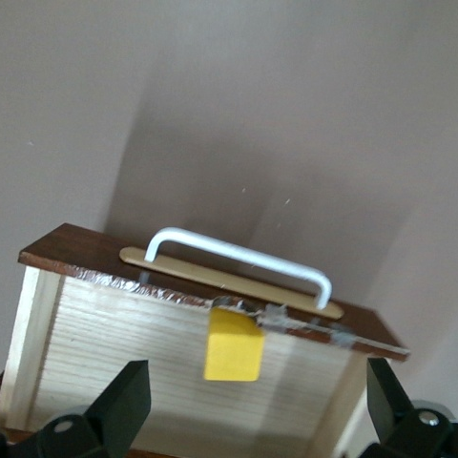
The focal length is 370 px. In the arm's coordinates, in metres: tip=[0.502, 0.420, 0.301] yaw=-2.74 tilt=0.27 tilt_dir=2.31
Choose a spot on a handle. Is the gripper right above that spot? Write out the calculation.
Handle: pixel (247, 258)
Spot straight below the gripper: (248, 190)
Error right in the picture ≈ -0.003 m
Error up in the picture ≈ -0.023 m
Picture right, in the arm's axes = (cos(yaw), sin(yaw)) = (cos(-2.74), sin(-2.74)) = (-0.920, -0.391)
Picture up, in the arm's axes = (-sin(yaw), cos(yaw)) = (0.391, -0.920)
Move = error right × picture right + error up × picture up = -0.003 × (-0.920, -0.391) + (-0.023) × (0.391, -0.920) = (-0.006, 0.022) m
Goal = tip + move = (0.502, 0.420) + (-0.006, 0.022) = (0.496, 0.442) m
Distance to move = √((-0.006)² + 0.022²) = 0.023 m
Lined up (within 0.02 m)? 0.023 ≥ 0.02, so no
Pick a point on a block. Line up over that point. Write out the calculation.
Block: pixel (235, 351)
Spot straight below the gripper: (248, 190)
Error right in the picture ≈ -0.018 m
Error up in the picture ≈ -0.102 m
Picture right, in the arm's axes = (cos(yaw), sin(yaw)) = (cos(-2.74), sin(-2.74)) = (-0.920, -0.391)
Picture up, in the arm's axes = (-sin(yaw), cos(yaw)) = (0.391, -0.920)
Move = error right × picture right + error up × picture up = -0.018 × (-0.920, -0.391) + (-0.102) × (0.391, -0.920) = (-0.023, 0.101) m
Goal = tip + move = (0.502, 0.420) + (-0.023, 0.101) = (0.479, 0.521) m
Distance to move = √((-0.023)² + 0.101²) = 0.104 m
Lined up before moving (within 0.02 m)? 0.104 ≥ 0.02, so no
